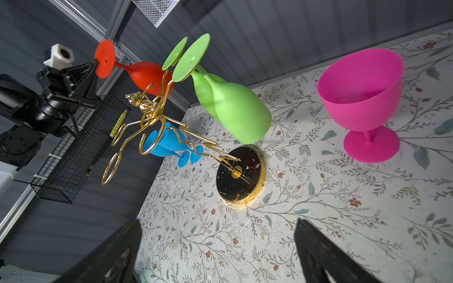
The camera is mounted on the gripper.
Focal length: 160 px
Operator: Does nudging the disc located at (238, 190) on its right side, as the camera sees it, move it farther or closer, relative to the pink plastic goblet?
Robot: farther
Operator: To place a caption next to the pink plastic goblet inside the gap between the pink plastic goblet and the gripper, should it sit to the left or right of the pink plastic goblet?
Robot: left
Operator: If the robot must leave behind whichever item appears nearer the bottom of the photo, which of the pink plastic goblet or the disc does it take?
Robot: the pink plastic goblet
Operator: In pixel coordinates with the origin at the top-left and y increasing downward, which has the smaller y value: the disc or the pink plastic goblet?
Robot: the pink plastic goblet
